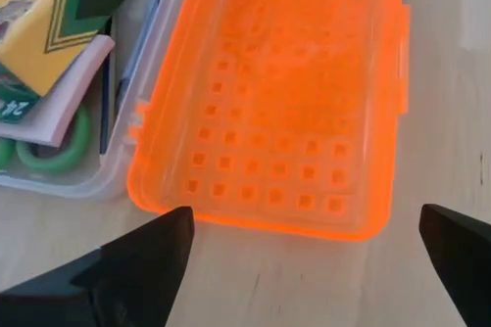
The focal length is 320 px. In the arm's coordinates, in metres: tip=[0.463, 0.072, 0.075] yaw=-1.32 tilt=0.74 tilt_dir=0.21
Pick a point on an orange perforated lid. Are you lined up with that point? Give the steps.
Orange perforated lid: pixel (266, 135)
Spot straight below the gripper: (297, 252)
Error right in the image ≈ -0.019 m
Error up in the image ≈ 0.071 m
Image right, in the arm's axes = (cos(yaw), sin(yaw)) = (cos(-1.32), sin(-1.32)) = (0.248, -0.969)
Image up, in the arm's axes = (-sin(yaw), cos(yaw)) = (0.969, 0.248)
Move = error right * image right + error up * image up = -0.019 * (0.248, -0.969) + 0.071 * (0.969, 0.248) = (0.064, 0.036) m
Target = tip + move = (0.463, 0.072) + (0.064, 0.036) = (0.527, 0.108) m
Distance to move = sqrt(0.064^2 + 0.036^2) = 0.073 m
Lined up (within 0.02 m)? 0.073 >= 0.02, so no
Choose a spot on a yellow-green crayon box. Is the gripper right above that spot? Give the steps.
Yellow-green crayon box: pixel (34, 27)
Spot straight below the gripper: (297, 252)
Error right in the image ≈ -0.140 m
Error up in the image ≈ 0.104 m
Image right, in the arm's axes = (cos(yaw), sin(yaw)) = (cos(-1.32), sin(-1.32)) = (0.248, -0.969)
Image up, in the arm's axes = (-sin(yaw), cos(yaw)) = (0.969, 0.248)
Move = error right * image right + error up * image up = -0.140 * (0.248, -0.969) + 0.104 * (0.969, 0.248) = (0.066, 0.161) m
Target = tip + move = (0.463, 0.072) + (0.066, 0.161) = (0.529, 0.233) m
Distance to move = sqrt(0.066^2 + 0.161^2) = 0.174 m
Lined up (within 0.02 m)? 0.174 >= 0.02, so no
